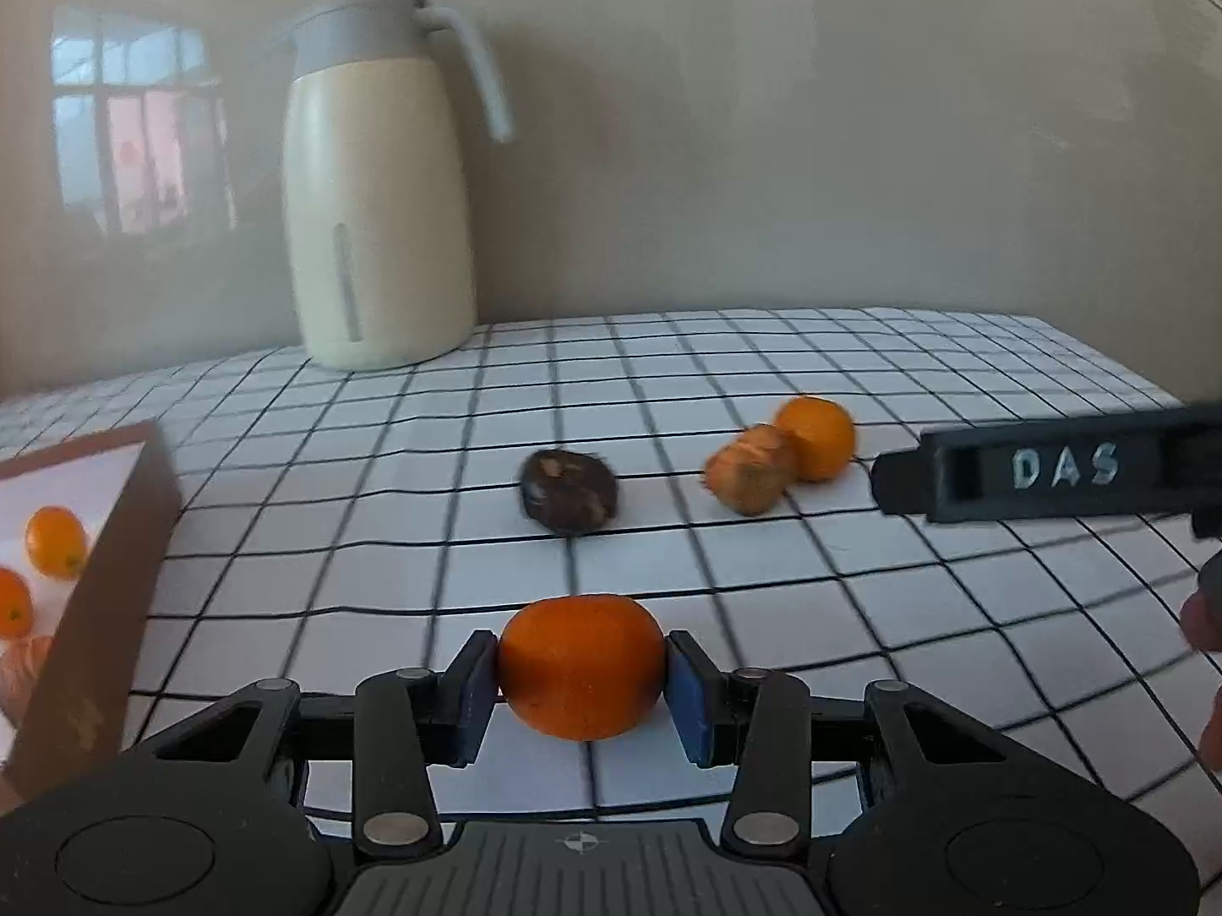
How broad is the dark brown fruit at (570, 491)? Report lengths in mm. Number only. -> 37
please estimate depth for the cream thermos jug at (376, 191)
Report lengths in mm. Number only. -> 356
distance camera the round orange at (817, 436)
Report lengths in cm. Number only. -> 25.1
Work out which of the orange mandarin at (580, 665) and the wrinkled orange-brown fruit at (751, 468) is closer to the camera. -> orange mandarin
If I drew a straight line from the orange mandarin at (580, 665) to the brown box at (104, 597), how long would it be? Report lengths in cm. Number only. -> 16.3
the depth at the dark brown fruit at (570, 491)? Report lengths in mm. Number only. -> 230
